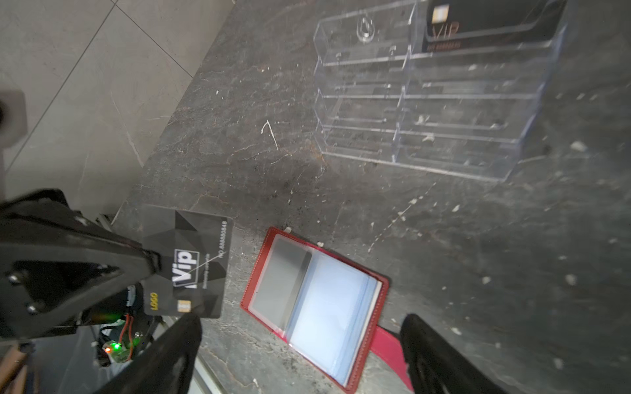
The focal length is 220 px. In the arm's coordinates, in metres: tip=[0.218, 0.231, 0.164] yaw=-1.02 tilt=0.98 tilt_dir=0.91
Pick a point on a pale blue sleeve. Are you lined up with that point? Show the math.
Pale blue sleeve: pixel (331, 307)
Spot straight below the gripper: (370, 311)
Offset right in the image ≈ -0.040 m
Offset up in the image ≈ 0.004 m
Image right, in the arm's axes = (cos(yaw), sin(yaw)) = (cos(-1.02), sin(-1.02)) = (0.523, -0.852)
Image up, in the arm's axes = (-sin(yaw), cos(yaw)) = (0.852, 0.523)
Move = offset right · image right + offset up · image up = -0.040 · (0.523, -0.852) + 0.004 · (0.852, 0.523) = (-0.018, 0.036) m
New position = tip + move = (0.218, 0.231) + (-0.018, 0.036) = (0.200, 0.267) m
Length of the move = √((-0.018)² + 0.036²) = 0.040 m
Lined up (within 0.02 m)? 0.040 ≥ 0.02, so no
